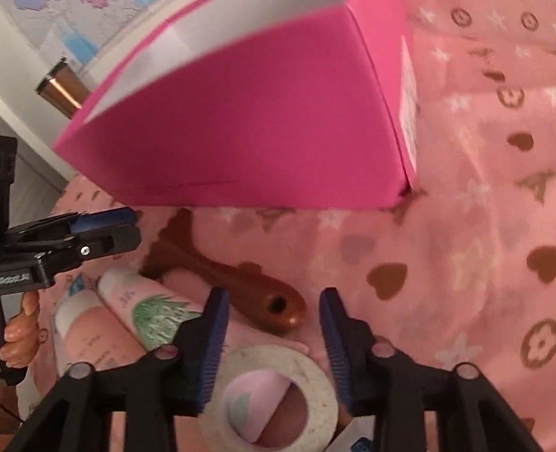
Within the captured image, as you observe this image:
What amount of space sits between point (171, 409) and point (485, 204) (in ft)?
0.491

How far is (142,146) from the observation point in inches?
6.25

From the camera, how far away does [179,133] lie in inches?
5.43

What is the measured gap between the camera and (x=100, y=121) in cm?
14.6

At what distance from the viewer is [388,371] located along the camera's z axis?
68 mm

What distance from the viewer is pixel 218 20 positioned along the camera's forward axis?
295 mm

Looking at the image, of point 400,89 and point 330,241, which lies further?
point 330,241

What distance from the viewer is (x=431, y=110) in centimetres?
16.0

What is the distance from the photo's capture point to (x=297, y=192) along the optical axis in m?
0.156

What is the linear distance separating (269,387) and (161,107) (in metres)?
0.136

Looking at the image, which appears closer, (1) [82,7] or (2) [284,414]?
(2) [284,414]

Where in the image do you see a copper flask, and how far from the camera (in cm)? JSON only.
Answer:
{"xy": [63, 88], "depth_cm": 38.7}

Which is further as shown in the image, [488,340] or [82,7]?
[82,7]

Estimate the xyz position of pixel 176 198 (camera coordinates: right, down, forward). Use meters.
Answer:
(-0.079, -0.021, 0.220)

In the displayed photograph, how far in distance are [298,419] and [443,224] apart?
11.0 cm

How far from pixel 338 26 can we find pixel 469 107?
0.436ft

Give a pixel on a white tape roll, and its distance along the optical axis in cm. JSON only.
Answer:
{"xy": [268, 410], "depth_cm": 11.0}

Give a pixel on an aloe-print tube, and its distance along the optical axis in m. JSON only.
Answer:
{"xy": [146, 305], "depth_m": 0.151}

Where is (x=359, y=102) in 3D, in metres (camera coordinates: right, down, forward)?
(0.027, -0.041, 0.090)

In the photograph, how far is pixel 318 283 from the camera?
0.141 metres
